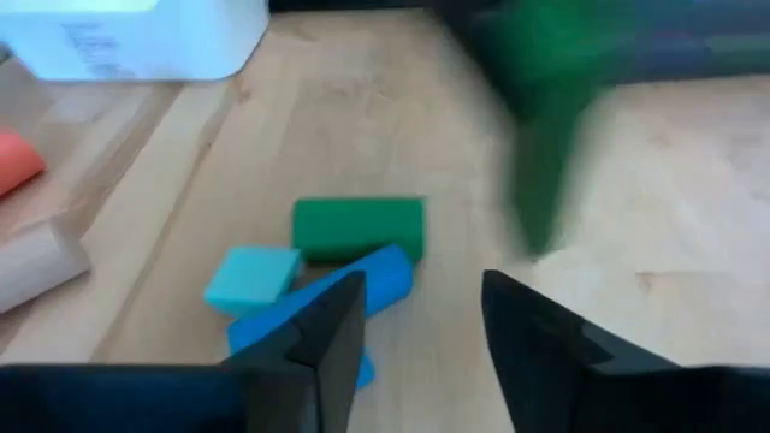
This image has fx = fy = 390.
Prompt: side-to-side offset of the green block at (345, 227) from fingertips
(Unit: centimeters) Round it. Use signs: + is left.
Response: 3

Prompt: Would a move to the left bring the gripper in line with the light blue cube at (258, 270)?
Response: yes

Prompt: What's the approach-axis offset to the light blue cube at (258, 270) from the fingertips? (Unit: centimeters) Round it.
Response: 6

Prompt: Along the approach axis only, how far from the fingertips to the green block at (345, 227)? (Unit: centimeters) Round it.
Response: 7

